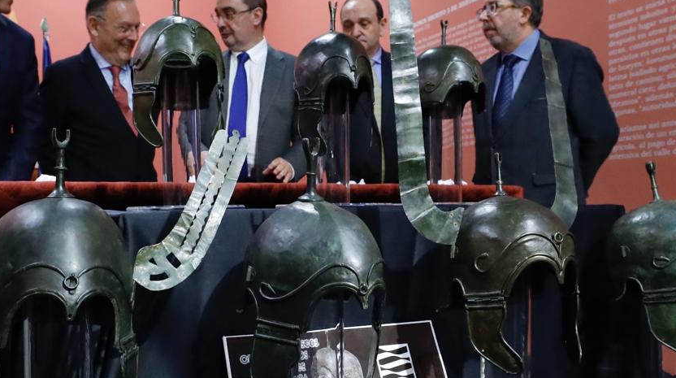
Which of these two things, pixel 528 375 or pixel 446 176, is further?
pixel 446 176

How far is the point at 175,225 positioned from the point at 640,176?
2991 mm

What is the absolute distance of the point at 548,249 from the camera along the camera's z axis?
6.56 feet

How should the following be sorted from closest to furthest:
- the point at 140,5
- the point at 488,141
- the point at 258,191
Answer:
1. the point at 258,191
2. the point at 488,141
3. the point at 140,5

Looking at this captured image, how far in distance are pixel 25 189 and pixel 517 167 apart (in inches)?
89.4

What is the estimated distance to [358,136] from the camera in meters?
3.18

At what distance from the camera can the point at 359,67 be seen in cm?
244

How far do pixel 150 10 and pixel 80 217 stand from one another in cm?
732

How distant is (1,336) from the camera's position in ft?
4.95

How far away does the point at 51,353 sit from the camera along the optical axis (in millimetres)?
1668

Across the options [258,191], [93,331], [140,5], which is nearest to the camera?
[93,331]

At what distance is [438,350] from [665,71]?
238 centimetres

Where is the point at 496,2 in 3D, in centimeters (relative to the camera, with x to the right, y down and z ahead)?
(84, -99, 392)

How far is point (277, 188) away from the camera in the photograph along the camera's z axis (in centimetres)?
255

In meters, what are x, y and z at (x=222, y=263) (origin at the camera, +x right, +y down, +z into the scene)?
(-0.34, 0.22, 2.14)

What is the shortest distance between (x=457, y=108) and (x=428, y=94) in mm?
240

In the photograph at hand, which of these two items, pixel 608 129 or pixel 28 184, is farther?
pixel 608 129

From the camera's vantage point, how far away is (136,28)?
402cm

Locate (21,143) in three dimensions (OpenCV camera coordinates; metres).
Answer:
(-1.37, -0.20, 3.08)

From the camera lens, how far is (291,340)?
178 cm

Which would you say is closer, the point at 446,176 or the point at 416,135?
the point at 416,135

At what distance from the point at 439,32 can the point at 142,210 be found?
160 inches

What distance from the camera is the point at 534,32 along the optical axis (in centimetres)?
389
